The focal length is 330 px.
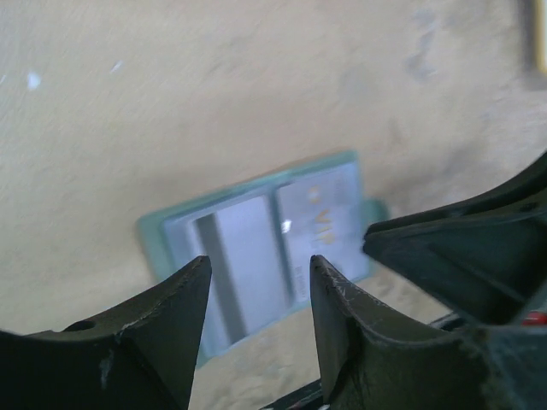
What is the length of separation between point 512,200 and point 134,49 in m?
0.220

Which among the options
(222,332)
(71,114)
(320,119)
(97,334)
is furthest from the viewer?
(320,119)

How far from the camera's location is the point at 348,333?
7.2cm

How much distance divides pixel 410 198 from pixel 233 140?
17.4cm

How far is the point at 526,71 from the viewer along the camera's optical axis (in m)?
0.362

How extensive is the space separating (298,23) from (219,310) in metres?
0.192

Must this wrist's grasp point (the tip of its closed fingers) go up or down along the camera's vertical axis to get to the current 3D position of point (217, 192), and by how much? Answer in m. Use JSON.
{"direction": "up", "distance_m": 0.034}

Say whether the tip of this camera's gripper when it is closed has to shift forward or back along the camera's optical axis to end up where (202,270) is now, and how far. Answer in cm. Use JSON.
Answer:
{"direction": "back", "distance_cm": 2.2}

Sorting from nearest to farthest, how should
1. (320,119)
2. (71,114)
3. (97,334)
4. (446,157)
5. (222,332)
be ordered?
(97,334), (71,114), (222,332), (320,119), (446,157)

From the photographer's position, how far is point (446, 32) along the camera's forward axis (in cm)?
29.0

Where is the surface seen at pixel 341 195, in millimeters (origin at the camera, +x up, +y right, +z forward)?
(9, 46, 241)

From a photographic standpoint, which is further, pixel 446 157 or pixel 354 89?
pixel 446 157

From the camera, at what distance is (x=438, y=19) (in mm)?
282

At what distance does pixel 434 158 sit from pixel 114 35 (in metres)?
0.269

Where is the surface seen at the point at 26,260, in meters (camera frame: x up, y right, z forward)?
(-0.026, -0.124, 0.161)

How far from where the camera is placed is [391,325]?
7.3cm

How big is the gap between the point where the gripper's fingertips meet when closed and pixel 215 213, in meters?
0.058

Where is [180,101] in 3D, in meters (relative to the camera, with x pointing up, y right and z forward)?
(0.060, -0.055, 0.187)

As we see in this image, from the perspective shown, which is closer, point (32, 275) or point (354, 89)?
point (32, 275)

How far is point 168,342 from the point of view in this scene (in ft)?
0.282

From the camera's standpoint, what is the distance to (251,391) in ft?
0.788

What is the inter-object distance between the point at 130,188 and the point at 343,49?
17.4 cm

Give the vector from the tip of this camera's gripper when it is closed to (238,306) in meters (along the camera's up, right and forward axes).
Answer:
(-0.037, -0.017, 0.062)

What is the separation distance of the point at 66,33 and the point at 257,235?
0.144m

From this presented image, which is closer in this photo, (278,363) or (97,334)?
(97,334)

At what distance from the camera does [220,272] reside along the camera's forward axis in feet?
0.652

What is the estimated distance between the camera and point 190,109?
7.51 inches
